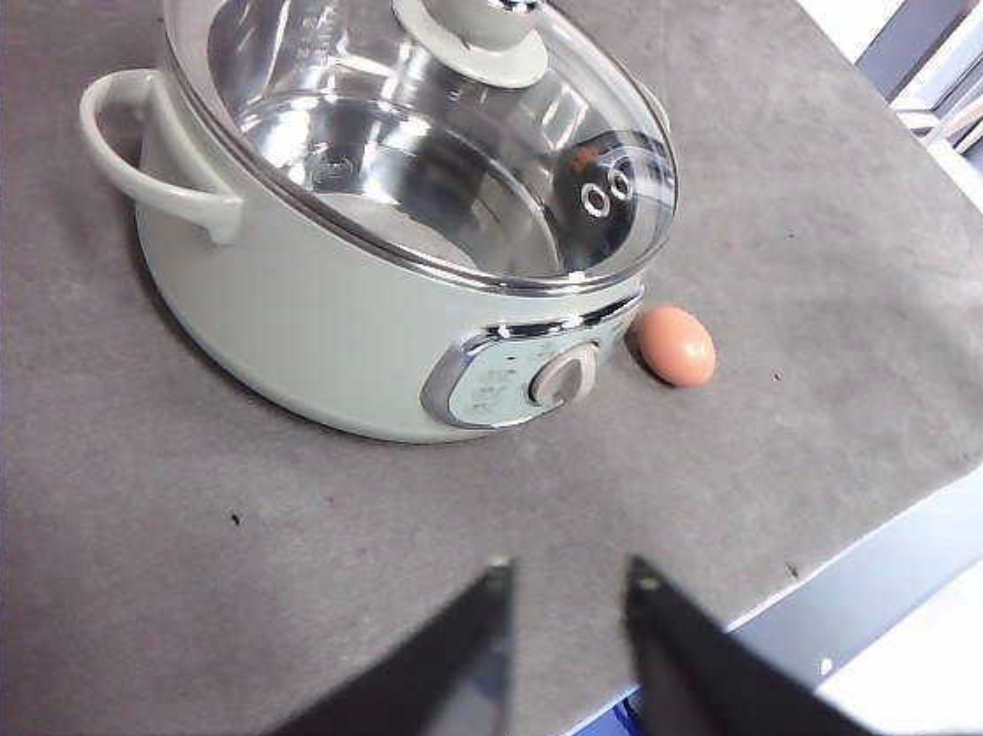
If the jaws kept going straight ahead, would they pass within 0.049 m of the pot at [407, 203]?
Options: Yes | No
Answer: No
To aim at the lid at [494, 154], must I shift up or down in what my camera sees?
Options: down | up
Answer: up
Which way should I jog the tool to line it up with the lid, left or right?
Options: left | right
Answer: left
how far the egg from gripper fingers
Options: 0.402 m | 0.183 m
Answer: 0.402 m
